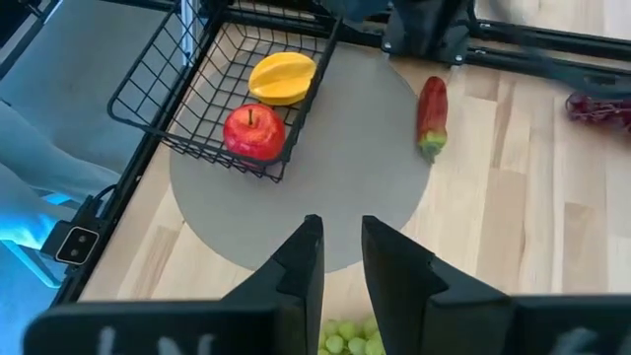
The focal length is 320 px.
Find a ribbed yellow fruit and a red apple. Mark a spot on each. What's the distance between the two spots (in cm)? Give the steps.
Ribbed yellow fruit: at (281, 75), depth ≈ 44.7 cm
Red apple: at (254, 126), depth ≈ 39.7 cm
Gap across the image ≈ 8.5 cm
Depth gap = 44.7 − 39.7 = 5.0 cm
Total distance = √(gap across the image² + depth gap²) = √(8.5² + 5.0²) = 9.9 cm
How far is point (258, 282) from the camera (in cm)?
6.1
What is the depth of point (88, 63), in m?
1.572
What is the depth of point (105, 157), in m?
1.354
